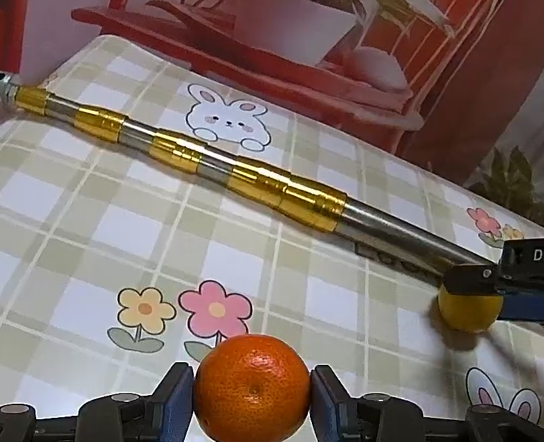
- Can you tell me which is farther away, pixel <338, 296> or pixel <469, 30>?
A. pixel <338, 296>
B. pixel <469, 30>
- B
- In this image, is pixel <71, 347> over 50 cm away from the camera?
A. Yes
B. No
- B
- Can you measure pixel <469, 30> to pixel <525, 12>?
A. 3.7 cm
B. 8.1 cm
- B
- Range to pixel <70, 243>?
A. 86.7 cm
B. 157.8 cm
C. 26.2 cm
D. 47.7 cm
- C
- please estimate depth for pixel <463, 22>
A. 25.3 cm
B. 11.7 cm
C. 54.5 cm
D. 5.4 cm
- C
